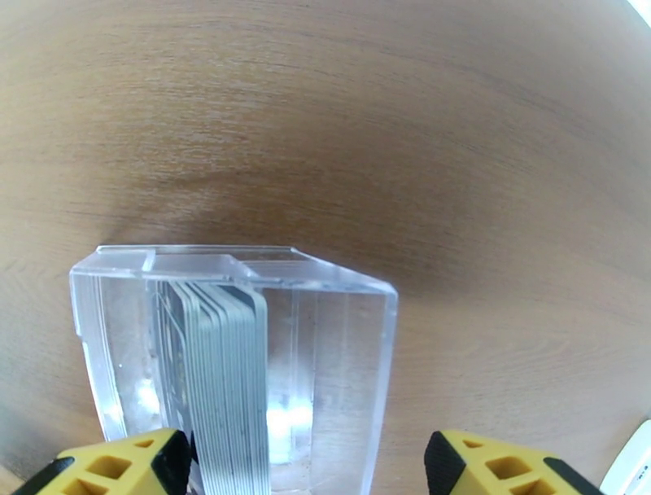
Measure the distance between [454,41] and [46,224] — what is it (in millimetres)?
220

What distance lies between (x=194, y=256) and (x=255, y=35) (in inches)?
3.94

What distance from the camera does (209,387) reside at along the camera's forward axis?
0.254 ft

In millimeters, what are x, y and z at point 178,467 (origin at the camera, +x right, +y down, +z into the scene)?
(-39, 55, 77)

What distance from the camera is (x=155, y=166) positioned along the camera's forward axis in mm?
128

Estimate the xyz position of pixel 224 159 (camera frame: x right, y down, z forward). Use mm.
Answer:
(-38, -45, 130)

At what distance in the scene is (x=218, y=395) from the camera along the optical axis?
0.255ft

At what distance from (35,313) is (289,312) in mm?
140

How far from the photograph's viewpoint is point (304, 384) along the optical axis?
0.149 meters

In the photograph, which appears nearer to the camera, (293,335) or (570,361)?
(293,335)

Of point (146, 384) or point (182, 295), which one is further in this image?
point (146, 384)

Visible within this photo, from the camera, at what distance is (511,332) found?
156 mm

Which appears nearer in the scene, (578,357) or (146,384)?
(146,384)

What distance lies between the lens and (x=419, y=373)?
154 mm

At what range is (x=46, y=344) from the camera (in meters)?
0.135

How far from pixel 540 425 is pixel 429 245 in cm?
15.4

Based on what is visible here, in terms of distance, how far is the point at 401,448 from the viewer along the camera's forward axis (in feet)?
0.530
